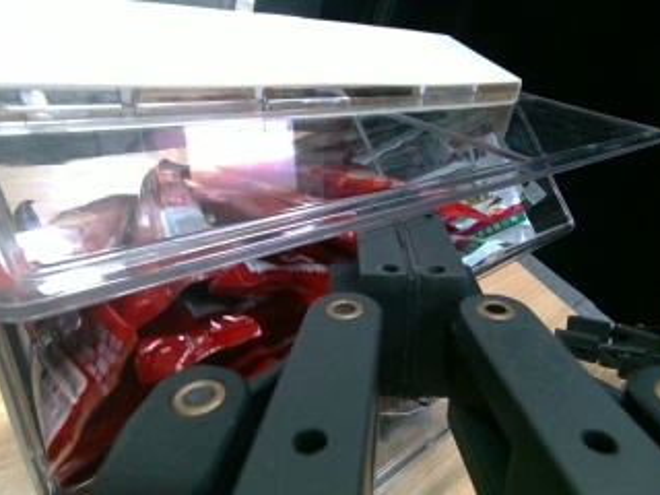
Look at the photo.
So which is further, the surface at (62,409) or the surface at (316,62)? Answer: The surface at (316,62).
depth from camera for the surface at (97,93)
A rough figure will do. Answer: ~12 cm.
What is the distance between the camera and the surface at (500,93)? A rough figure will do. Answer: ~25 cm.
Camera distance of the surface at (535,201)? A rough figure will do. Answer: ~26 cm.
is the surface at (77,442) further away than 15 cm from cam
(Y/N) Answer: N.
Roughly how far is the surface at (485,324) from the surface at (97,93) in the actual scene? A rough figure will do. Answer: ~11 cm.
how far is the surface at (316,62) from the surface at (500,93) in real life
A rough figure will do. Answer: ~12 cm.
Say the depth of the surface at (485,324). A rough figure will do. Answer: ~7 cm.
